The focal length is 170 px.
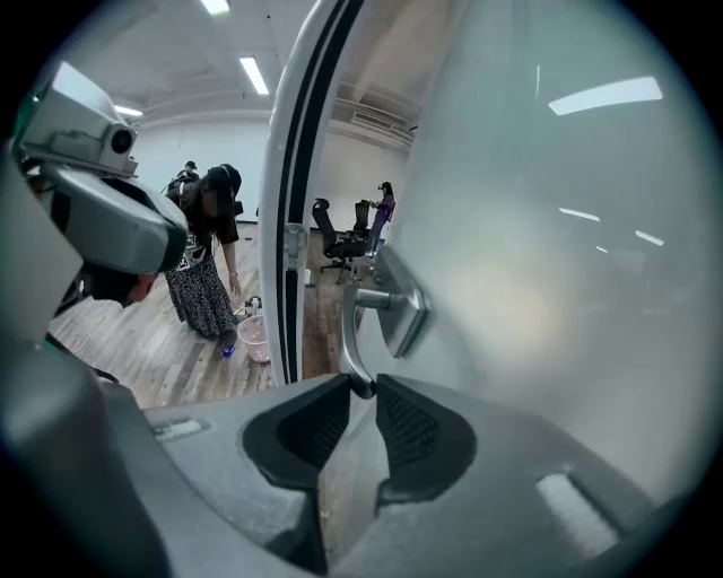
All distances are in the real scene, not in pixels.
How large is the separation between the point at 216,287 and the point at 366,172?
3670 mm

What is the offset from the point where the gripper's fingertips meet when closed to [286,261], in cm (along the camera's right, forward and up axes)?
(-11.7, 15.3, 9.4)

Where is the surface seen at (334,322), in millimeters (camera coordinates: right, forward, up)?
(-268, 1574, -335)

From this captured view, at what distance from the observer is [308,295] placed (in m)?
1.827

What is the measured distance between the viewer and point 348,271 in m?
2.494

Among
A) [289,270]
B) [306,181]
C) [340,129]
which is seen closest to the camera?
[306,181]

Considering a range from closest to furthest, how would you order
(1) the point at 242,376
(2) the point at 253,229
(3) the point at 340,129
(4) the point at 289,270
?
(4) the point at 289,270, (1) the point at 242,376, (3) the point at 340,129, (2) the point at 253,229

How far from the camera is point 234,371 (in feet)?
2.959

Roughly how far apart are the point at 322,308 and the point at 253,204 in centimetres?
362.4

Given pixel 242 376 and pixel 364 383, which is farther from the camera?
pixel 242 376

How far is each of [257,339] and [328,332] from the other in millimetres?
587

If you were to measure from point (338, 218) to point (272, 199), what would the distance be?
376.2 cm

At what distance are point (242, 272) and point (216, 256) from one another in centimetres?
72.2

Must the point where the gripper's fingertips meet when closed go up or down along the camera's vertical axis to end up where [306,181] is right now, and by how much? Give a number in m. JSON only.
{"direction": "up", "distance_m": 0.201}

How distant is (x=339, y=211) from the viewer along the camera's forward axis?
11.820ft

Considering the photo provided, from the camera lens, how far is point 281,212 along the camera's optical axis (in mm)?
218

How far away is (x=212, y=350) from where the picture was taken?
0.974 meters

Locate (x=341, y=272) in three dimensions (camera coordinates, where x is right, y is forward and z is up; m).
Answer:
(-0.301, 2.342, 0.197)

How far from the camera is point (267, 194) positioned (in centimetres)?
19.3

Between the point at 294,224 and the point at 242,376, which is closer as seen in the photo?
the point at 294,224

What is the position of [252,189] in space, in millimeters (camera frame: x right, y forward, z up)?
(-2646, 3328, 2335)

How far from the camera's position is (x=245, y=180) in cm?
318.7

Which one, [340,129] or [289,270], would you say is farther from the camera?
[340,129]

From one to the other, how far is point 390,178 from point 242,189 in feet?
11.650

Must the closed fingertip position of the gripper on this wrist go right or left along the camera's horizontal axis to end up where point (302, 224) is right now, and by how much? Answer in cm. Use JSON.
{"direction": "left", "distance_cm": 8.5}

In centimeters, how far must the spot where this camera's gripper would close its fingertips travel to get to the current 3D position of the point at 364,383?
1.3

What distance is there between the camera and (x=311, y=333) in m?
1.384
